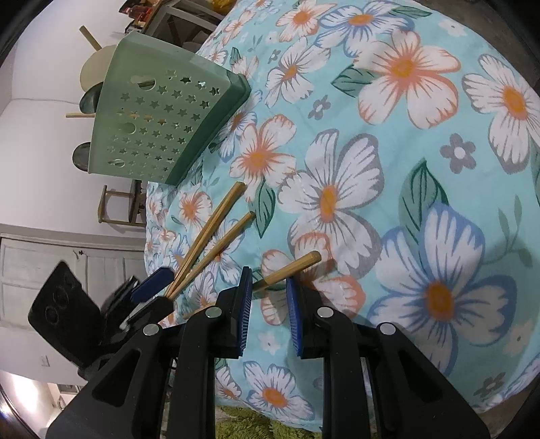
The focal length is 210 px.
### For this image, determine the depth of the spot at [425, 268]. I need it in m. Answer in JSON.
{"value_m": 0.064}

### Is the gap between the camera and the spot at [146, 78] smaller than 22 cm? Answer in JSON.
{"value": true}

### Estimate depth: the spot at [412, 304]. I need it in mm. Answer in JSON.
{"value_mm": 67}

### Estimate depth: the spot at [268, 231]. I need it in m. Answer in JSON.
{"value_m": 0.133}

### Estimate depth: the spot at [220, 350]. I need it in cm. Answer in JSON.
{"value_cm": 6.8}

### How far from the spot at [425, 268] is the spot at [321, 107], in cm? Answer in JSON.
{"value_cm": 9.7}

